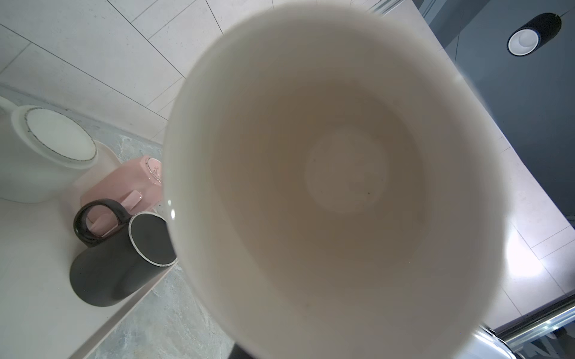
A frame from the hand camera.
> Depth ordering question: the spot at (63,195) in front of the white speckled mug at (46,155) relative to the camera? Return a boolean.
False
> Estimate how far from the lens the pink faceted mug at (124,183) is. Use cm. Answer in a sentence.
Relative to the camera, the pink faceted mug at (124,183) sits at a depth of 29.0 centimeters.
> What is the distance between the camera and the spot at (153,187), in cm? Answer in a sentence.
Along the camera's viewing axis, the spot at (153,187) is 30.2 centimeters out.
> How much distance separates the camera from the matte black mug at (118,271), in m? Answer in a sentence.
From the viewpoint of this photo, the matte black mug at (118,271) is 0.233 meters away.
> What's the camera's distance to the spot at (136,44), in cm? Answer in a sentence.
Measured from the camera, the spot at (136,44) is 37.2 centimeters away.
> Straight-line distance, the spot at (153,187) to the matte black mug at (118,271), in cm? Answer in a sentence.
The distance of the spot at (153,187) from the matte black mug at (118,271) is about 11.5 centimeters.
